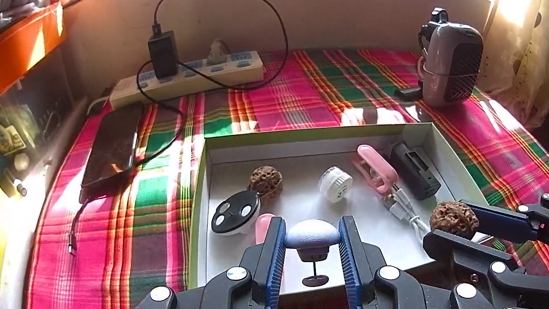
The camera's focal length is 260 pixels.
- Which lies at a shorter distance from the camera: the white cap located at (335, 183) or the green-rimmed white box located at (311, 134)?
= white cap
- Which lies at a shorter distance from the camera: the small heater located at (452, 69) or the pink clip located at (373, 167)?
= pink clip
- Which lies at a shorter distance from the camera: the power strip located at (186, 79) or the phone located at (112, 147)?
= phone
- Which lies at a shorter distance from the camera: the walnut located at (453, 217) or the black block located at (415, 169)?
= walnut
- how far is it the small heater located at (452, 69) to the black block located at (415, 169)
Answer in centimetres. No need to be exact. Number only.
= 18
